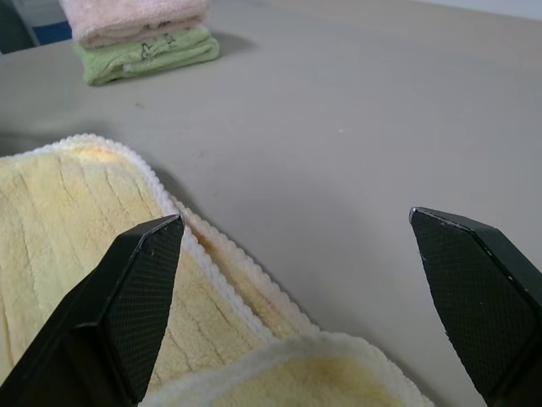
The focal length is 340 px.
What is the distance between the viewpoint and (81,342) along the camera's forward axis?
0.057 metres

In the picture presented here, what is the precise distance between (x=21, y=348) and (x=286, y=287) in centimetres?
13.0

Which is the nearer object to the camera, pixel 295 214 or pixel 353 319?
pixel 353 319

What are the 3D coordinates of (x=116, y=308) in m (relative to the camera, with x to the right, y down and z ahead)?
(-0.027, 0.019, 0.061)

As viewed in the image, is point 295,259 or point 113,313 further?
point 295,259

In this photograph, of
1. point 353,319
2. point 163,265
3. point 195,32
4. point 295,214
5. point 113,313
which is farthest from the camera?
point 195,32

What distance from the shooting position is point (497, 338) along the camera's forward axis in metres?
0.065

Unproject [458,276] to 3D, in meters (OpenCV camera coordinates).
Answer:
(0.045, 0.018, 0.078)

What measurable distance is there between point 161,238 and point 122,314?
0.083ft

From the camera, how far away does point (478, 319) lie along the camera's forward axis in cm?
7.1

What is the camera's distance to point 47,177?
0.243 metres

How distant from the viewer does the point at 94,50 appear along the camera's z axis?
388 mm

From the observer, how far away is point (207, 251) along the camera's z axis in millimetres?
188

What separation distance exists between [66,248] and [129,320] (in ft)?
0.517

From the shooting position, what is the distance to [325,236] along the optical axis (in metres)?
0.199

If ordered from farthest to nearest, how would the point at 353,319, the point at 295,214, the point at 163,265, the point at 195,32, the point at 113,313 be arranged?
the point at 195,32 → the point at 295,214 → the point at 353,319 → the point at 163,265 → the point at 113,313

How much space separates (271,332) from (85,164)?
0.628ft

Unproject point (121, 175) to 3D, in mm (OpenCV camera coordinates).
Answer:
(-104, -19, 242)

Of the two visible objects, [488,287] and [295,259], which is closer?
[488,287]

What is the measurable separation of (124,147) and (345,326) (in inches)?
8.00

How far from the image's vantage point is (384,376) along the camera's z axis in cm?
13.4

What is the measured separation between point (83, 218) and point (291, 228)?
0.132 metres

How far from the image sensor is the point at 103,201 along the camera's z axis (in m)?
0.221
